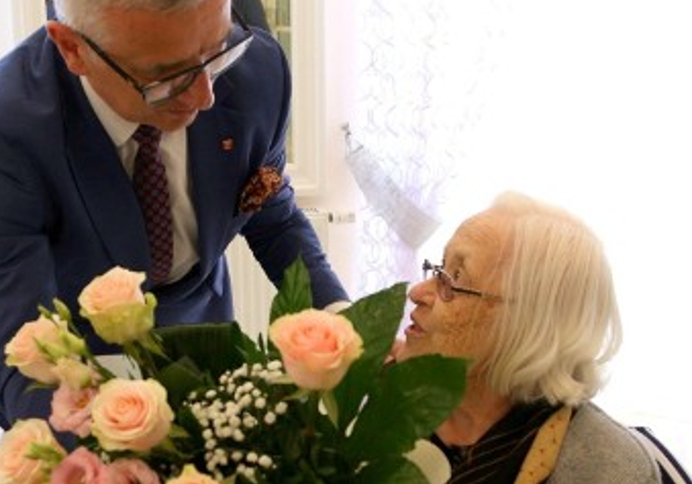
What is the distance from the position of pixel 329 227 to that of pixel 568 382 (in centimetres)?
246

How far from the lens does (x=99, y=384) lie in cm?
100

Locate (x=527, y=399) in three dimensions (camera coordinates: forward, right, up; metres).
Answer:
(1.38, 0.24, -0.21)

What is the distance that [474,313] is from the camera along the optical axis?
1.41 m

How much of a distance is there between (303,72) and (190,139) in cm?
189

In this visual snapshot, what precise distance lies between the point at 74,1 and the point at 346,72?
2339 millimetres

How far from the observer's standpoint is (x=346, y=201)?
151 inches

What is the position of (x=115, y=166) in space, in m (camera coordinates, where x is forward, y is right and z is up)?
(1.65, -0.37, 0.12)

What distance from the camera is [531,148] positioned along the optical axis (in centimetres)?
399

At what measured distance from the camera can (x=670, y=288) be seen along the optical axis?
4.23 m

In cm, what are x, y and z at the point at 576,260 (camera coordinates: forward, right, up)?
(138, 30, -3)

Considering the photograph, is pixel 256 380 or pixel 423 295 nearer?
pixel 256 380

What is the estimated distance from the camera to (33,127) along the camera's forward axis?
1.59m

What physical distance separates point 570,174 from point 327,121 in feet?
3.31

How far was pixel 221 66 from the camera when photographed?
1.54m

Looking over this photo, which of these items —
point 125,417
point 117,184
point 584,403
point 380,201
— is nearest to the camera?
point 125,417

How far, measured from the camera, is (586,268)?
4.54 ft

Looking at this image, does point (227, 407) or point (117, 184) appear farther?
point (117, 184)

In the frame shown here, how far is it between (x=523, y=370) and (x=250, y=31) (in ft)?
2.43

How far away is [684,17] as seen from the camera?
392 centimetres

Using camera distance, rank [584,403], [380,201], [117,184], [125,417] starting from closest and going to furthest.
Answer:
[125,417]
[584,403]
[117,184]
[380,201]

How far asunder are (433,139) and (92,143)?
2.25m

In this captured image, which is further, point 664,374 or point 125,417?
point 664,374
